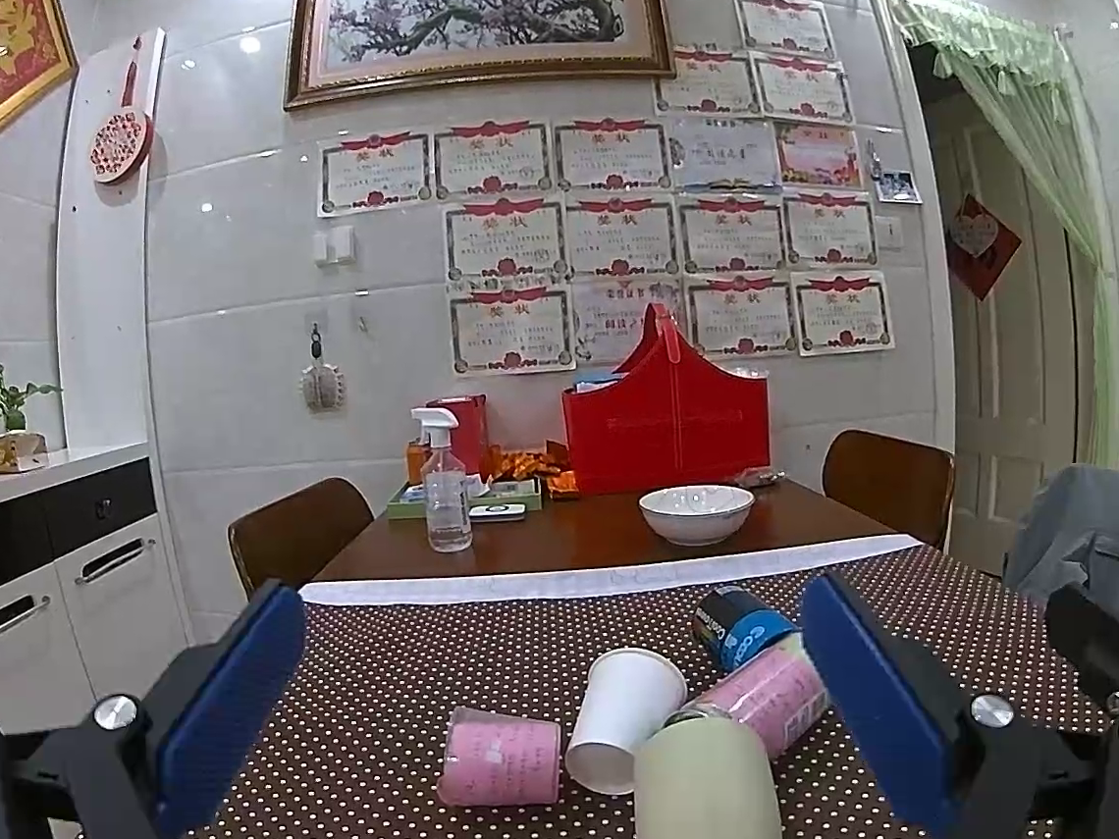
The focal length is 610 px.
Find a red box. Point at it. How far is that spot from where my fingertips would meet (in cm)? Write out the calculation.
Where the fingertips would meet: at (548, 571), depth: about 13.1 cm
Red box: at (665, 424), depth: about 119.0 cm
Forward = object depth - fingertip depth = 119.0 - 13.1 = 105.9 cm
Right of the fingertips: about 22.9 cm
Down from the fingertips: about -1.3 cm
Straight-line distance = sqrt(forward^2 + right^2 + down^2) = sqrt(105.9^2 + 22.9^2 + (-1.3)^2) = 108.4 cm
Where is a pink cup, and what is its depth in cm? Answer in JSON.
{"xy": [503, 758], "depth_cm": 32.1}
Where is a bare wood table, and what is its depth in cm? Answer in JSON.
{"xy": [586, 542], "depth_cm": 89.6}
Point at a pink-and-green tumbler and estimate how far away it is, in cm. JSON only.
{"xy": [763, 699], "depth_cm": 33.4}
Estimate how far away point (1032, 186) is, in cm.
160.4
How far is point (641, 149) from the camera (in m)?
1.339
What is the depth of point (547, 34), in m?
1.293
